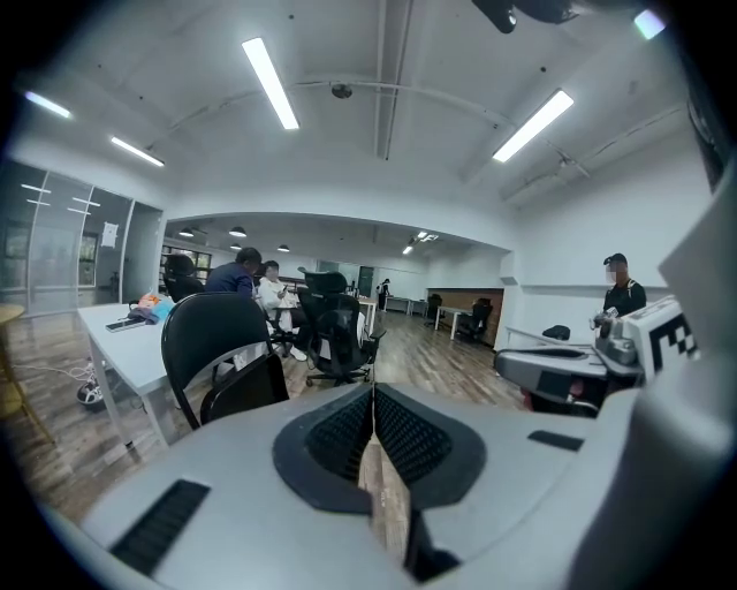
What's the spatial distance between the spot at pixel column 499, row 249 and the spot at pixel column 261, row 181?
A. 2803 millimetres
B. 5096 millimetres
B. 5096 millimetres
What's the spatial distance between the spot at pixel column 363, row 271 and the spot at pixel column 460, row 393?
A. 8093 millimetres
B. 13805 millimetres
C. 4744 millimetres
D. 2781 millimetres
C. 4744 millimetres
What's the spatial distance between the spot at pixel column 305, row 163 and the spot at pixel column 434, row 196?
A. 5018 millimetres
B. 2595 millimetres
B. 2595 millimetres
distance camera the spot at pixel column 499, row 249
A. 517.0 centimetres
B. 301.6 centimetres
B. 301.6 centimetres
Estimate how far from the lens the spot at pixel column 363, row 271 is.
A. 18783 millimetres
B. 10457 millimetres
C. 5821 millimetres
C. 5821 millimetres
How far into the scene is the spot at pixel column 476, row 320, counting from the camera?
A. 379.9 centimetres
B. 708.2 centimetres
A. 379.9 centimetres
